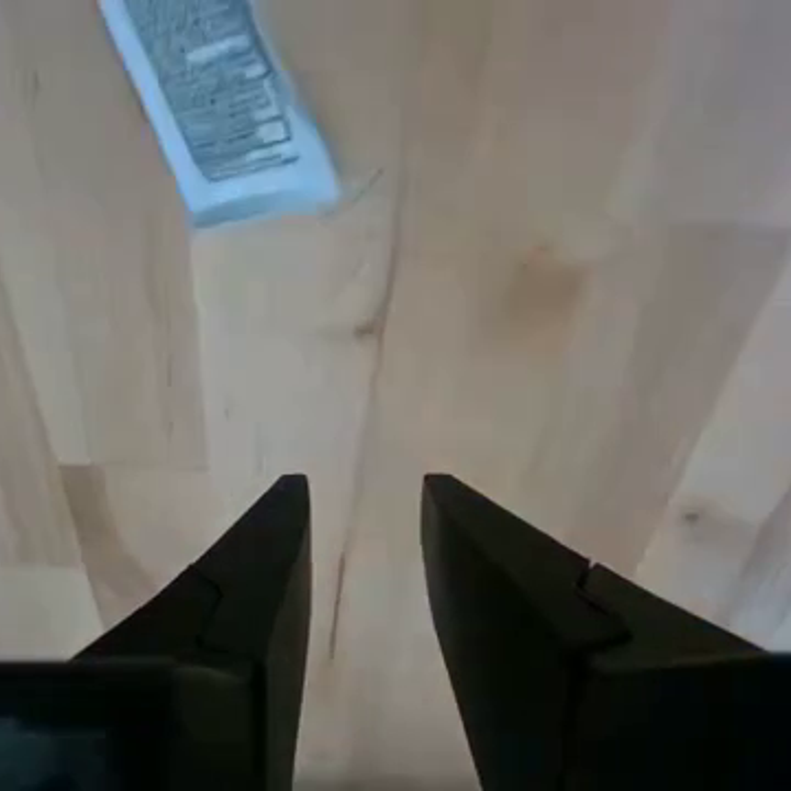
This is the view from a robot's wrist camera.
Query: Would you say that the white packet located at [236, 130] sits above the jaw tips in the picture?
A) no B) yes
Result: B
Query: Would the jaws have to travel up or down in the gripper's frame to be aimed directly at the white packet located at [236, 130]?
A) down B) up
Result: B
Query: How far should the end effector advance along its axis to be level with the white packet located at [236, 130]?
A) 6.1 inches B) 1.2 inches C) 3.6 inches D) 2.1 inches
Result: D
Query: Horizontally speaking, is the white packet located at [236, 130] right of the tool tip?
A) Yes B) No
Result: B
